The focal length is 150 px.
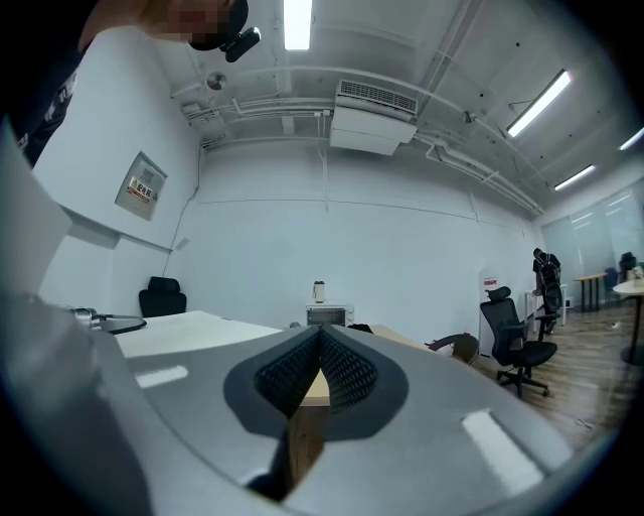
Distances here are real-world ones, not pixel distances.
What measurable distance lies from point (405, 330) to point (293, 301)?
132.6 centimetres

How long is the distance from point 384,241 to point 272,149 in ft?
6.511

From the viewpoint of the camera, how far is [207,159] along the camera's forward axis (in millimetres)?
1803

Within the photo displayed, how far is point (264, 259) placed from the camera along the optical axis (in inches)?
62.94

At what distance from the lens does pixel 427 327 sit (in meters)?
1.553

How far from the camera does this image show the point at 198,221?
5.350 ft

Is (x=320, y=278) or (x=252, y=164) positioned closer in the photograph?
(x=320, y=278)

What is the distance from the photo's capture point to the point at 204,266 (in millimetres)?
1534

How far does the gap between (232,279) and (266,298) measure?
0.436 meters

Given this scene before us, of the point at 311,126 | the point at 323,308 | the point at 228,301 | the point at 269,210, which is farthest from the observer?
the point at 311,126

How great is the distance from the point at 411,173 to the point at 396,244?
120.9cm

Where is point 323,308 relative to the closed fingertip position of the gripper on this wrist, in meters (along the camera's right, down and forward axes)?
(0.026, 0.411, 1.126)

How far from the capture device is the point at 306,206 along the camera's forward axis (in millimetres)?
1745

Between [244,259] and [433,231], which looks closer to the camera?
[244,259]

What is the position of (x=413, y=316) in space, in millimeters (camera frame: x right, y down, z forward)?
(1088, 752, 1570)

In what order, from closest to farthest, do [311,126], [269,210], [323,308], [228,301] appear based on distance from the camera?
[323,308]
[228,301]
[269,210]
[311,126]

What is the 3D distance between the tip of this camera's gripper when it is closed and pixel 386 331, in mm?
1466

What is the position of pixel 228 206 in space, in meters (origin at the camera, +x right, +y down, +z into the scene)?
(-1.155, -0.593, 1.693)

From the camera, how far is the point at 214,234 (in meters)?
1.615

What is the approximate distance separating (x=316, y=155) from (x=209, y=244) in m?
1.804

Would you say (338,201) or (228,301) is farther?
(338,201)

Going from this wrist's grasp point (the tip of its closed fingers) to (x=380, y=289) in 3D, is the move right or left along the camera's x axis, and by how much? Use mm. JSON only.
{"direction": "right", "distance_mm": 672}

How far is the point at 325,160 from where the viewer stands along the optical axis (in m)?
1.821

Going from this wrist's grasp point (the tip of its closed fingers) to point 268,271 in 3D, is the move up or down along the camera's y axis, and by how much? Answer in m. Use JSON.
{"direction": "down", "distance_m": 0.141}

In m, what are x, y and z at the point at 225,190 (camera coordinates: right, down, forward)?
(-1.251, -0.820, 1.729)

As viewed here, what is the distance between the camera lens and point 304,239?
65.66 inches

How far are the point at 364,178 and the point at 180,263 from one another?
2.619m
